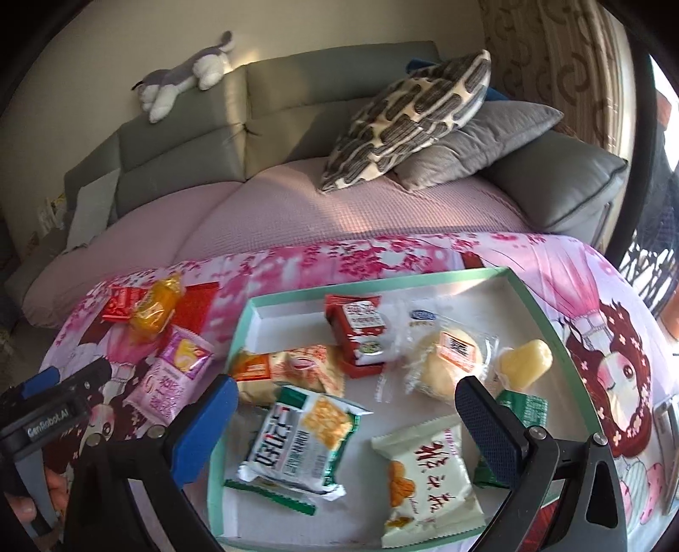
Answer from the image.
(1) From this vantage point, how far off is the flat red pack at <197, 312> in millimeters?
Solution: 292
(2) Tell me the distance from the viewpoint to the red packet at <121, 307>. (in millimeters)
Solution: 278
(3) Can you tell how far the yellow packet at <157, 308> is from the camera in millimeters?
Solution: 268
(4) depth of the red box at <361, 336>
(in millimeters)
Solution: 209
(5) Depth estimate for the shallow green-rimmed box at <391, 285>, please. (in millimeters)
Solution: 263
